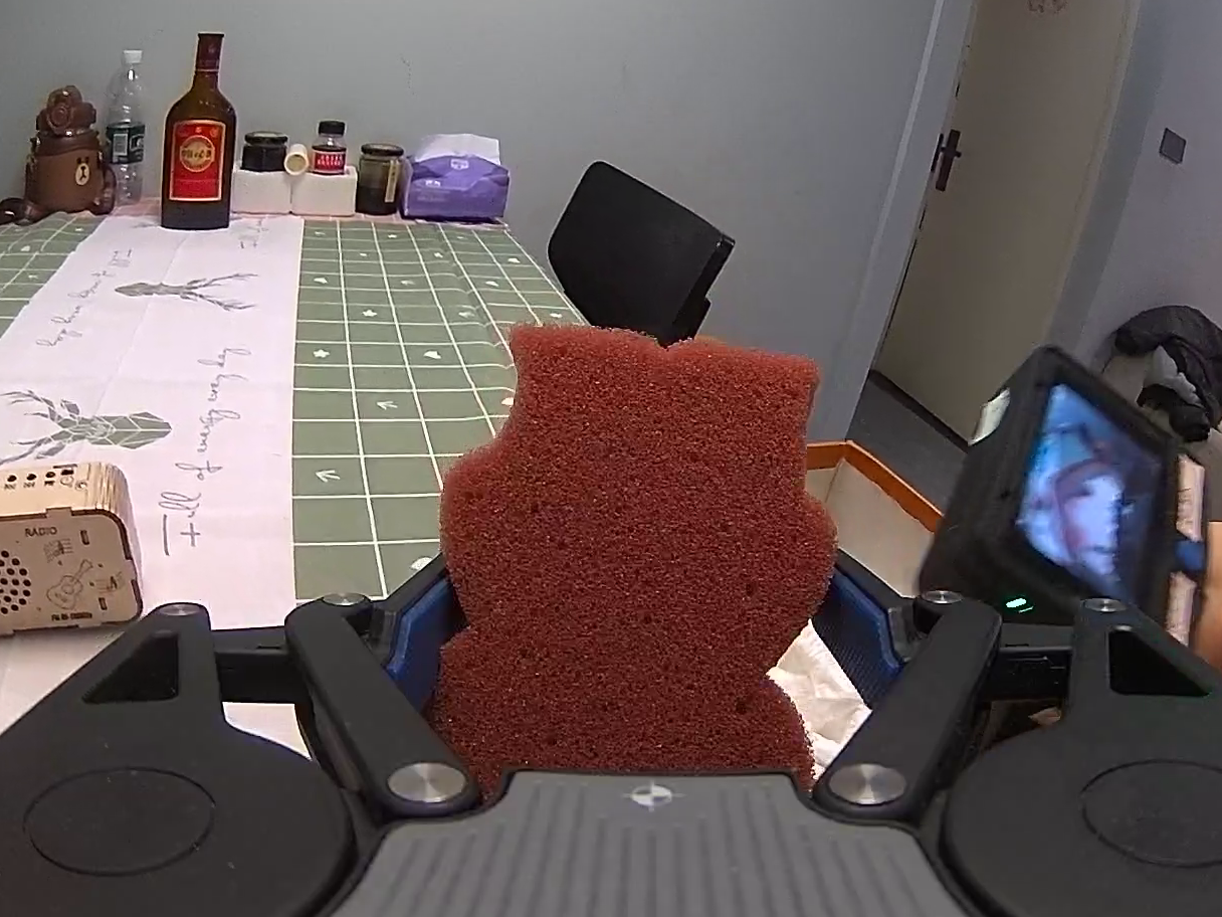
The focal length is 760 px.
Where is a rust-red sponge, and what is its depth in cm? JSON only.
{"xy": [637, 542], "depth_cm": 10.9}
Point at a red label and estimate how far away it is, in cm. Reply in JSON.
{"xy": [196, 148], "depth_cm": 76.8}
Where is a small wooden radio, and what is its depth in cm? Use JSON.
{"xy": [29, 547], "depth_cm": 22.8}
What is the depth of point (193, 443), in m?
0.42
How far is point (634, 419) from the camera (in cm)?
11.0
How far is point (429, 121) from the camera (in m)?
1.05
